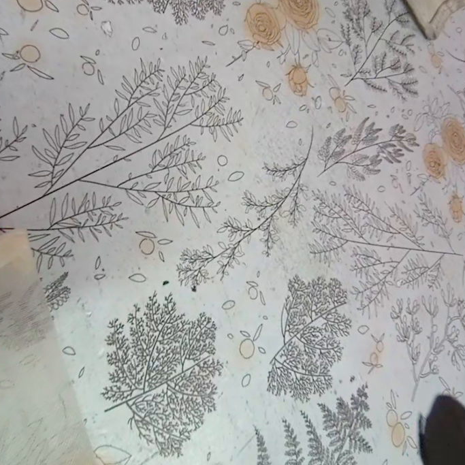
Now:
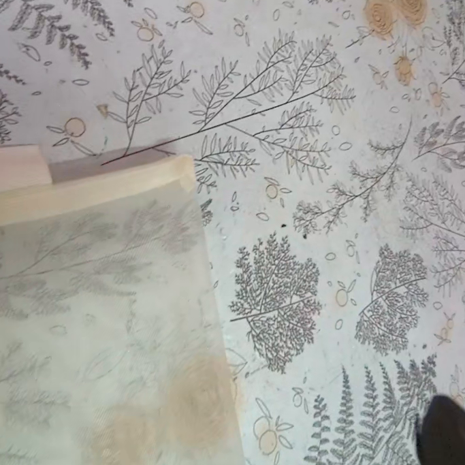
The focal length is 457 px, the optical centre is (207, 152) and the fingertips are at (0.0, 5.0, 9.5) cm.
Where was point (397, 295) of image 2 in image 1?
[314, 329]
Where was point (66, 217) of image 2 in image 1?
out of view
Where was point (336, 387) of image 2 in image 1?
[249, 454]
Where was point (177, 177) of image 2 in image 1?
[7, 260]
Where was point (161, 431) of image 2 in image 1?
out of view
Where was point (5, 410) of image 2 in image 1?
out of view
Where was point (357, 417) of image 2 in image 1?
out of view
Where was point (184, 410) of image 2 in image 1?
out of view
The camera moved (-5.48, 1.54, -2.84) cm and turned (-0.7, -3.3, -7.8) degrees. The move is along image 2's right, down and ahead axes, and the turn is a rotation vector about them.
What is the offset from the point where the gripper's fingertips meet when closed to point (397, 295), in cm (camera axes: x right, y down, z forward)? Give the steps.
Match in image 1: (314, 329)
Lens distortion: small
With the camera's turn undone = (314, 329) rotated by (0.7, 3.3, 7.8) degrees = (316, 340)
Disparity in x = 316 − 397 = -81 px
Pixels from centre = 316 − 207 = 109 px
Depth = (focal length × move right − pixels from centre × move ahead) / disparity = (457 × (-5.48) − 109 × (-2.84)) / (-81) = (-2504.36 − (-309.56)) / (-81) = -2194.8 / (-81) = 27.1 cm
Right of the camera ≈ 11.2 cm
Down from the camera ≈ 7.9 cm
From the fingertips = (right, down, depth) − fingertips = (11.2, 7.9, 27.1) − (0.0, 5.0, 9.5) = (11.2, 2.9, 17.6) cm
Between the fingers? no
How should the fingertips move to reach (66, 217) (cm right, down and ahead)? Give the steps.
Match in image 1: out of view, so can't triangulate
Depth by eye ≈ 18.8 cm
Right of the camera ≈ -5.8 cm
Down from the camera ≈ 2.5 cm
From the fingertips = (right, down, depth) − fingertips = (-5.8, 2.5, 18.8) − (0.0, 5.0, 9.5) = (-5.8, -2.5, 9.3) cm
Between the fingers? no
